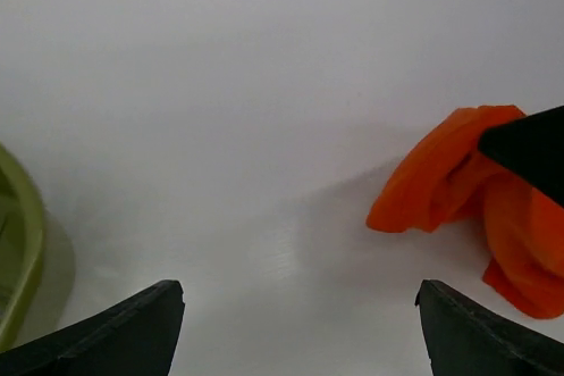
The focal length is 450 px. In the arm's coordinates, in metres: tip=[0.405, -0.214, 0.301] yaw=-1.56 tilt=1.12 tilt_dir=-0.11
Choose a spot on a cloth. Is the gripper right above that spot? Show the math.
Cloth: at (413, 195)
Going straight down, the gripper lands at: (236, 319)
Error right in the picture ≈ 0.104 m
Error up in the picture ≈ 0.077 m
Picture right, in the arm's axes = (cos(yaw), sin(yaw)) = (cos(-1.56), sin(-1.56)) = (0.011, -1.000)
Picture up, in the arm's axes = (-sin(yaw), cos(yaw)) = (1.000, 0.011)
Move = error right × picture right + error up × picture up = 0.104 × (0.011, -1.000) + 0.077 × (1.000, 0.011) = (0.078, -0.103) m
Goal = tip + move = (0.405, -0.214) + (0.078, -0.103) = (0.483, -0.317) m
Length of the move = √(0.078² + (-0.103)²) = 0.129 m
Lined up (within 0.02 m)? 0.129 ≥ 0.02, so no
